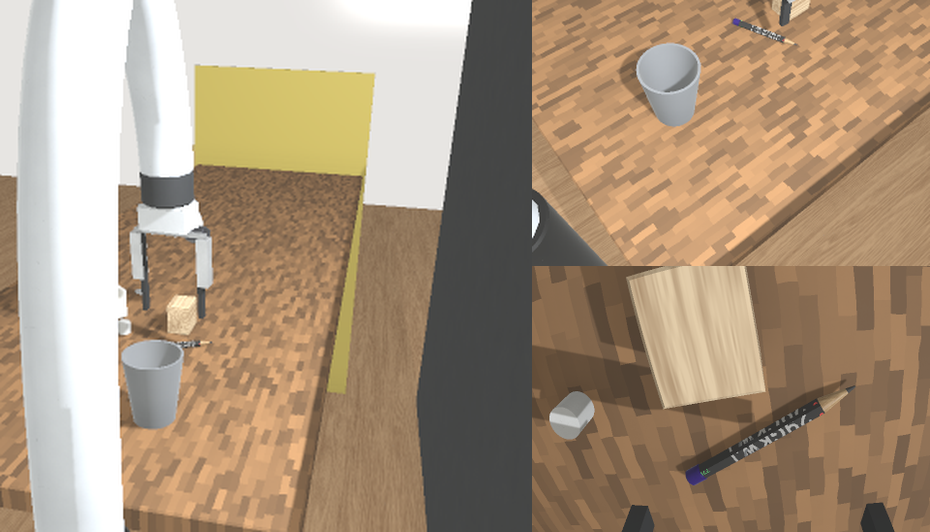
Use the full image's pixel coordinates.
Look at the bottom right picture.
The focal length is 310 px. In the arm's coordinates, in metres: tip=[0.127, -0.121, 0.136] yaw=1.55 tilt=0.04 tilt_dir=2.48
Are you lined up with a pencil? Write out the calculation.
Pencil: at (765, 436)
Going straight down, the gripper lands at: (754, 445)
Error right in the image ≈ 0.005 m
Error up in the image ≈ 0.005 m
Image right, in the arm's axes = (cos(yaw), sin(yaw)) = (cos(1.55), sin(1.55)) = (0.021, 1.000)
Image up, in the arm's axes = (-sin(yaw), cos(yaw)) = (-1.000, 0.021)
Move = error right * image right + error up * image up = 0.005 * (0.021, 1.000) + 0.005 * (-1.000, 0.021) = (-0.005, 0.005) m
New position = tip + move = (0.127, -0.121) + (-0.005, 0.005) = (0.122, -0.116) m
Length of the move = sqrt((-0.005)^2 + 0.005^2) = 0.007 m
Lined up (within 0.02 m)? 0.007 < 0.02, so yes
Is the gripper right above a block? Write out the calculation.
Block: at (698, 329)
Going straight down, the gripper lands at: (754, 445)
Error right in the image ≈ -0.017 m
Error up in the image ≈ 0.067 m
Image right, in the arm's axes = (cos(yaw), sin(yaw)) = (cos(1.55), sin(1.55)) = (0.021, 1.000)
Image up, in the arm's axes = (-sin(yaw), cos(yaw)) = (-1.000, 0.021)
Move = error right * image right + error up * image up = -0.017 * (0.021, 1.000) + 0.067 * (-1.000, 0.021) = (-0.067, -0.016) m
New position = tip + move = (0.127, -0.121) + (-0.067, -0.016) = (0.060, -0.137) m
Length of the move = sqrt((-0.067)^2 + (-0.016)^2) = 0.069 m
Lined up (within 0.02 m)? 0.069 >= 0.02, so no
